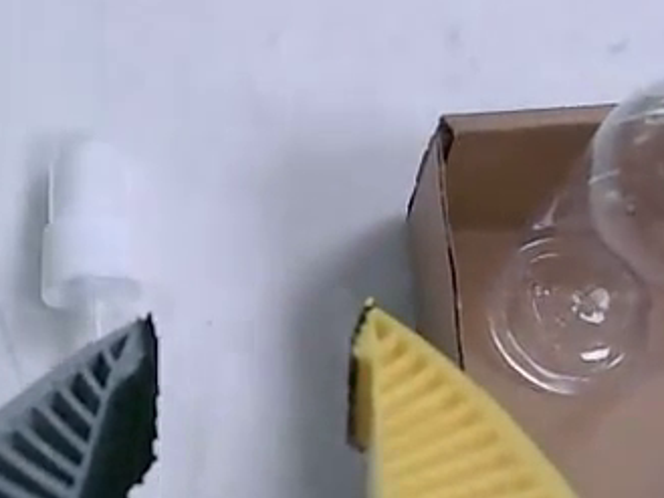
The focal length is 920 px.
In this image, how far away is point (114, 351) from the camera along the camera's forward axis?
125 millimetres

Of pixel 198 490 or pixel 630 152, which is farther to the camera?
pixel 198 490

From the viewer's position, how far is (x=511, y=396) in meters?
0.212

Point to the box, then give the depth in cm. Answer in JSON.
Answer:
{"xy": [473, 182], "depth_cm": 21.0}

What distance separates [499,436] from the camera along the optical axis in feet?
0.374

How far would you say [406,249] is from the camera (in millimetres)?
231

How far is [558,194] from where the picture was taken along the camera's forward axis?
0.207 metres

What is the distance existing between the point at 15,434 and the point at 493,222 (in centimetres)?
14.6

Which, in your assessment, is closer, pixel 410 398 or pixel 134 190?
pixel 410 398

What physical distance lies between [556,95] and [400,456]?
0.159 meters

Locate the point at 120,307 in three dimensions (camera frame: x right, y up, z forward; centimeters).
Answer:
(-5.0, -1.4, 21.6)

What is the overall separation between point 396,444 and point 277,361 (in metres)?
0.109

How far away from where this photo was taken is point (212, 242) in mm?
225

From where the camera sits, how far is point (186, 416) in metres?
0.212

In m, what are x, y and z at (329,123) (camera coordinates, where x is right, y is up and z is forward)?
(0.000, 0.032, 0.238)

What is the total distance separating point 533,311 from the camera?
0.216 meters

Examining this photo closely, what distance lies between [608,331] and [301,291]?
0.068m
